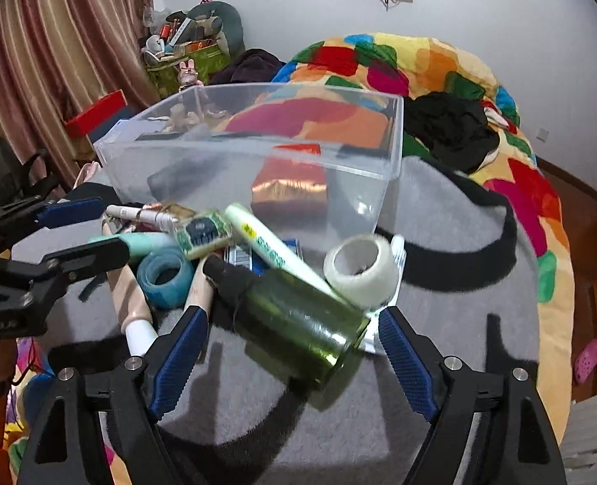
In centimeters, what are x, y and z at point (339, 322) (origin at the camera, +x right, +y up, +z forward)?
(1.6, -3.1, 9.8)

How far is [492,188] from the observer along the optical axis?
38.5 cm

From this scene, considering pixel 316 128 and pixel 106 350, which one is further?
pixel 316 128

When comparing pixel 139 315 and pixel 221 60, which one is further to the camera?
pixel 221 60

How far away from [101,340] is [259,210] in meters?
0.145

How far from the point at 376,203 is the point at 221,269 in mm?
93

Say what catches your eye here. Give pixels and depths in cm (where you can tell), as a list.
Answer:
- red packet [292, 187]: 15.0 cm
- green spray bottle [296, 321]: 10.0 cm
- clear plastic bin [380, 190]

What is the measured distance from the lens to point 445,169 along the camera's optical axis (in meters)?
0.224

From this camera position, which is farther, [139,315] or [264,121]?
[264,121]

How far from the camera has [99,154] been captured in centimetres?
18.3

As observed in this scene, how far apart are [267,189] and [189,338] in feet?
0.333

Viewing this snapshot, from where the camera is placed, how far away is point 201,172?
0.539 ft

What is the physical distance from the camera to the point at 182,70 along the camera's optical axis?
0.943m

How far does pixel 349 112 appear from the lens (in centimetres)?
24.4

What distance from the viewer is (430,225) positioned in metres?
0.192

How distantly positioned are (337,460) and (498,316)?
5.37 inches

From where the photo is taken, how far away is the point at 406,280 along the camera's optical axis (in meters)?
0.160

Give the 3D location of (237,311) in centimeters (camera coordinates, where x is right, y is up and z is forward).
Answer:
(-2.7, -3.0, 11.0)
